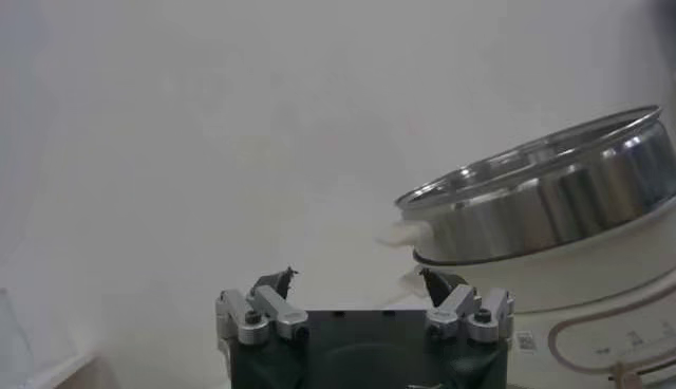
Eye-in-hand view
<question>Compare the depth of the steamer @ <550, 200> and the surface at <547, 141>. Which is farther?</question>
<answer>the surface at <547, 141></answer>
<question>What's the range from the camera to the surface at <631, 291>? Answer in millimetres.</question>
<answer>around 286mm</answer>
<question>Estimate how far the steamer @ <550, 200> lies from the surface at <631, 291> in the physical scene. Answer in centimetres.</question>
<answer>around 10.1cm</answer>
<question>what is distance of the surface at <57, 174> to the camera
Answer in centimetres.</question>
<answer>around 59.5cm</answer>
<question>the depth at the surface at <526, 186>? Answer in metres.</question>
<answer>around 0.290m</answer>
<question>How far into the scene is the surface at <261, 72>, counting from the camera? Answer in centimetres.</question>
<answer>around 66.5cm</answer>
